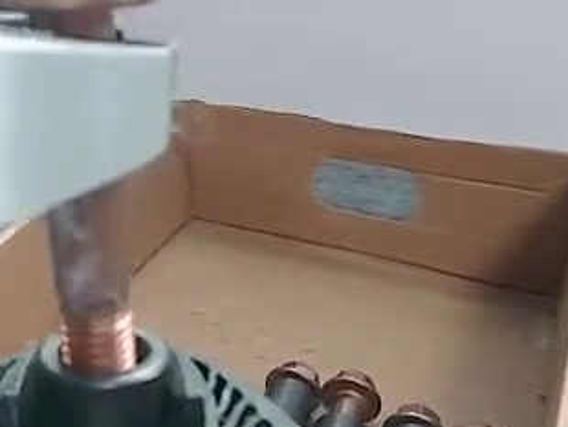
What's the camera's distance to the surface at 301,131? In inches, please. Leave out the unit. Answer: 14.2
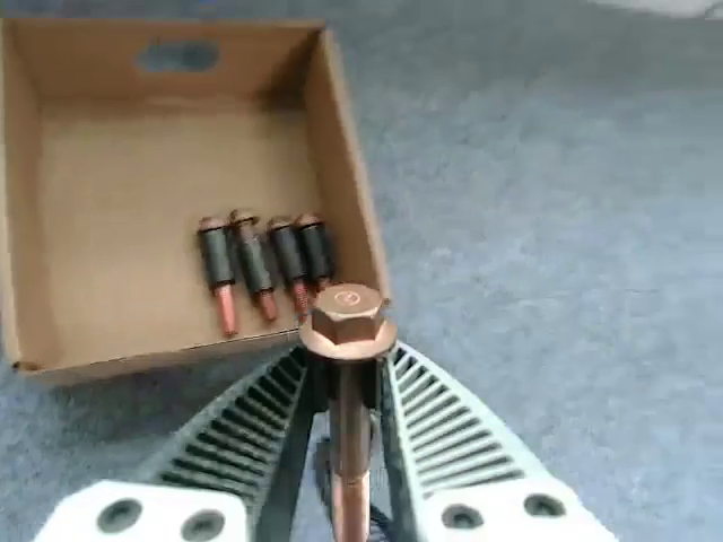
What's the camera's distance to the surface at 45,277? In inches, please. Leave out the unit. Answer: 10.8
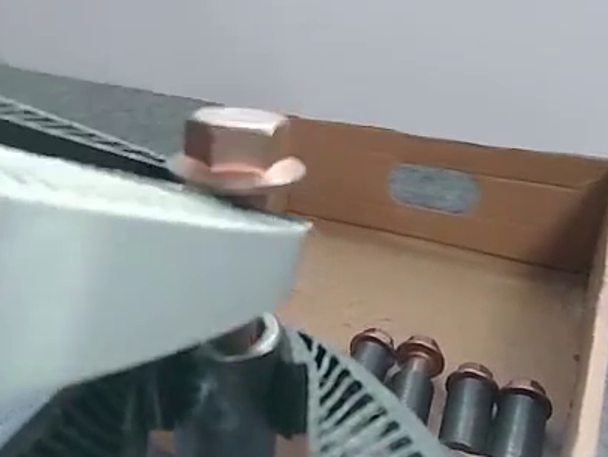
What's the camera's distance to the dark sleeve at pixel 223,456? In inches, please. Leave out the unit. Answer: 4.5
